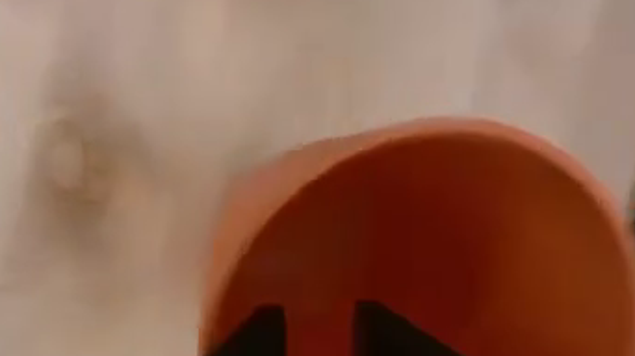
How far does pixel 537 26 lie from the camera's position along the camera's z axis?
0.821ft

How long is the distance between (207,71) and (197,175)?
0.033 metres

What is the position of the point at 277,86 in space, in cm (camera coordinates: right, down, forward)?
(-1.4, -3.0, 20.1)

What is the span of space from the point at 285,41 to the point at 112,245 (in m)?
0.087

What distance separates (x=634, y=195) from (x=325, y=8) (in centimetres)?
16.5

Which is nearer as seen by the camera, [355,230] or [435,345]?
[435,345]

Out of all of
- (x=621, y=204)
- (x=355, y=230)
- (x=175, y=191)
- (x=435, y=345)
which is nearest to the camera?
(x=435, y=345)

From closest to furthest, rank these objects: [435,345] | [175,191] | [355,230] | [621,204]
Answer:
[435,345] < [355,230] < [175,191] < [621,204]

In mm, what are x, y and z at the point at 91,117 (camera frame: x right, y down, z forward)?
(-67, -18, 175)

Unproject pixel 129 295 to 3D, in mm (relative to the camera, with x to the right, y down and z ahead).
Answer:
(-59, 37, 181)

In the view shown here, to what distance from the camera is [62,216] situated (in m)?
0.171

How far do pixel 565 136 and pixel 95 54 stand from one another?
0.613 ft

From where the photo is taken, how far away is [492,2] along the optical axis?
24.0 cm

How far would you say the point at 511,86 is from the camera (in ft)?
0.805

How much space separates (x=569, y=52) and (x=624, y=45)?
0.031 m

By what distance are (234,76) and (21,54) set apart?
2.54 inches

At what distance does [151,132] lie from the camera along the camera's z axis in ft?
0.599

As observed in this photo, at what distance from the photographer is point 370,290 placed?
0.553 ft

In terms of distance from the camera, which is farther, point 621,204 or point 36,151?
point 621,204

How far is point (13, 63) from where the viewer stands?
165 millimetres

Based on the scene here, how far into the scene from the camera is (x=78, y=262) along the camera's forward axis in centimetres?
17.4

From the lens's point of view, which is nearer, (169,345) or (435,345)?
(435,345)

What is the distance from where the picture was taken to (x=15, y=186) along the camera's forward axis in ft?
0.542
